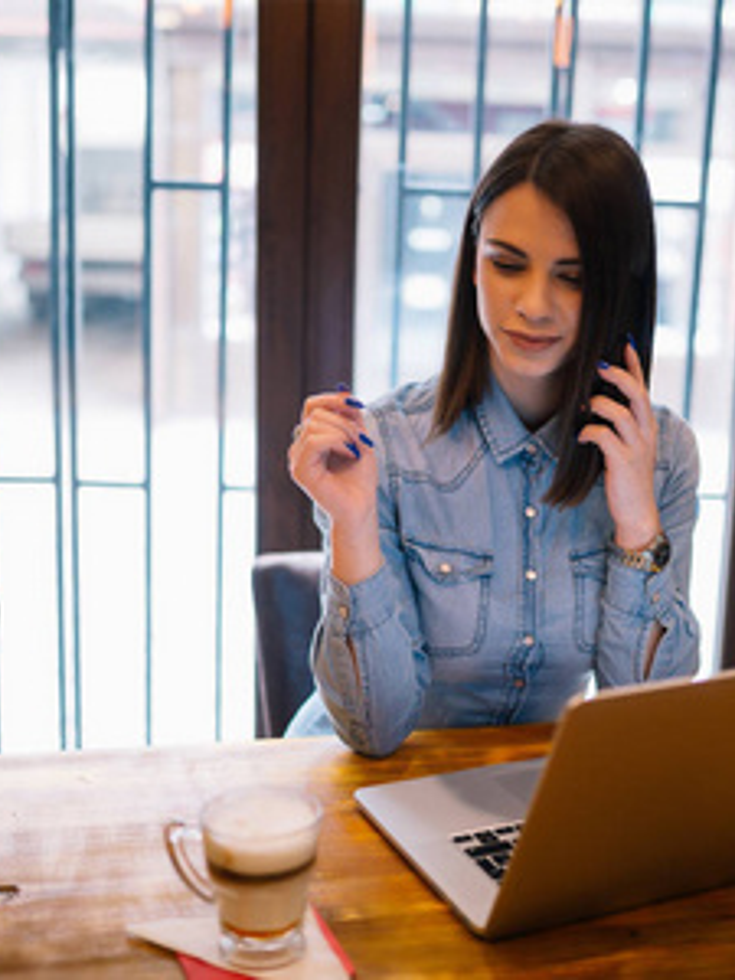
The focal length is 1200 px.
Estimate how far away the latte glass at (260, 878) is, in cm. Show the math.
Endpoints: (260, 788), (260, 970)
Actual span ≈ 12.5 cm
Span in pixels = 970 - 788 = 182 px
Depth = focal length * actual span / span in pixels = 1200 * 12.5 / 182 = 82.4 cm
